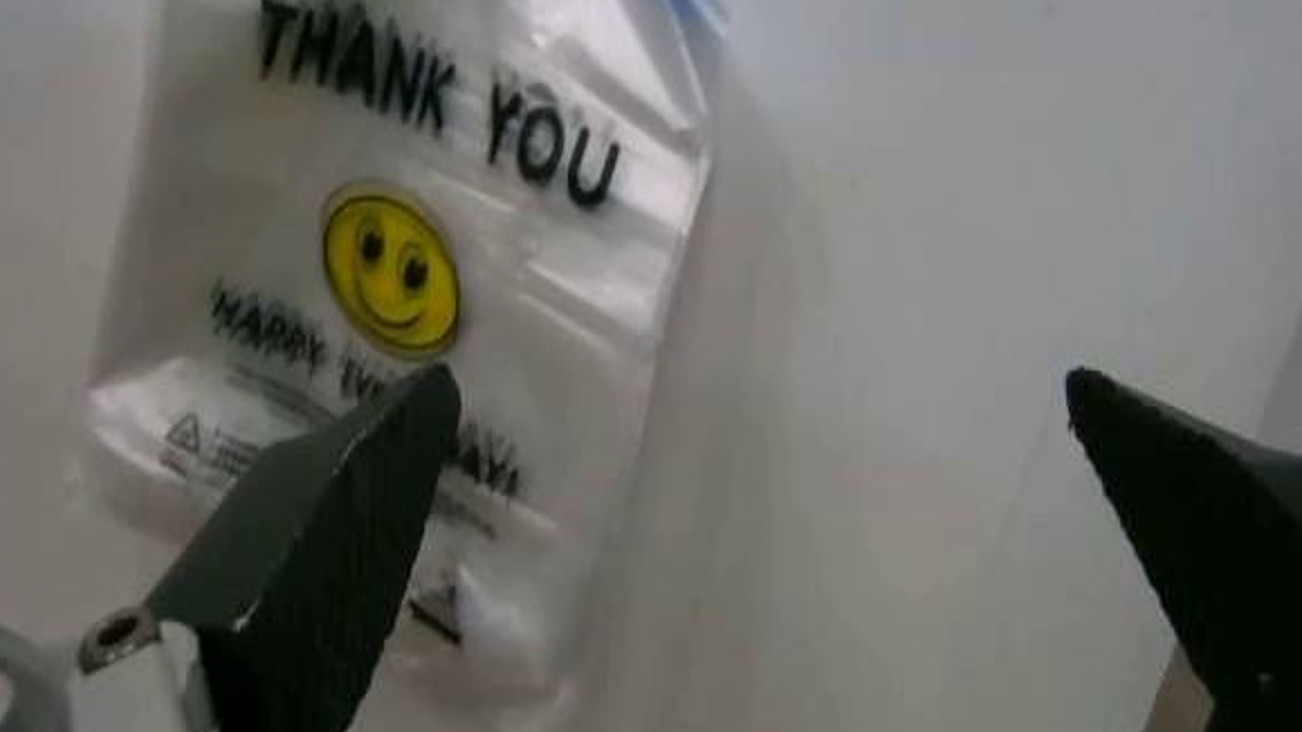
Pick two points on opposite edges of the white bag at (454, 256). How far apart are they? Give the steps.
Physical size ≈ 30.1 cm
Edges: (128, 211), (671, 287)
Apparent size = √((671 − 128)² + (287 − 211)²) = 548 px
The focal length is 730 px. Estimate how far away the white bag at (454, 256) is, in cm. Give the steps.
Depth = focal length × physical size ÷ apparent size = 730 × 30.1 ÷ 548 = 40.1 cm
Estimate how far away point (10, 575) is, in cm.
51.1
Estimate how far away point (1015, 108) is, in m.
0.420
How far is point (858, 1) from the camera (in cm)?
41.9
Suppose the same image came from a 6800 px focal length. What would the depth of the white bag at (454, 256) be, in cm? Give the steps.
Depth = focal length × physical size ÷ apparent size = 6800 × 30.1 ÷ 548 = 373.5 cm
